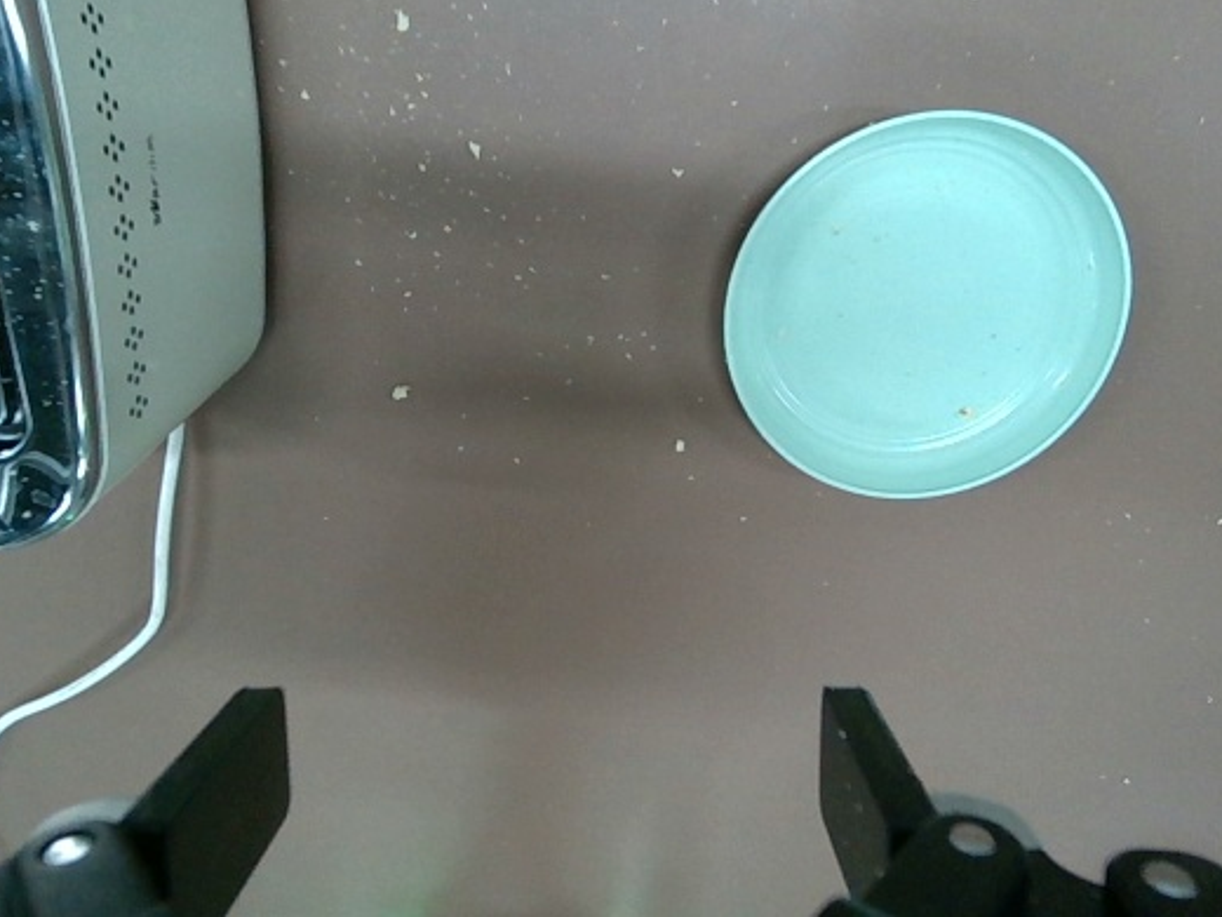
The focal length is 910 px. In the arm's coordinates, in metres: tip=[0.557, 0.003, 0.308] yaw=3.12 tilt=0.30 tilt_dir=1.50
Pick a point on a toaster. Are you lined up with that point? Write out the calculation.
Toaster: pixel (66, 168)
Where the gripper would land: (600, 248)
Offset right in the picture ≈ -0.154 m
Offset up in the picture ≈ 0.075 m
Picture right, in the arm's axes = (cos(yaw), sin(yaw)) = (cos(3.12), sin(3.12)) = (-1.000, 0.022)
Picture up, in the arm's axes = (-sin(yaw), cos(yaw)) = (-0.022, -1.000)
Move = offset right × picture right + offset up × picture up = -0.154 × (-1.000, 0.022) + 0.075 × (-0.022, -1.000) = (0.152, -0.078) m
New position = tip + move = (0.557, 0.003) + (0.152, -0.078) = (0.709, -0.075) m
Length of the move = √(0.152² + (-0.078)²) = 0.171 m
Lined up (within 0.02 m)? 0.171 ≥ 0.02, so no
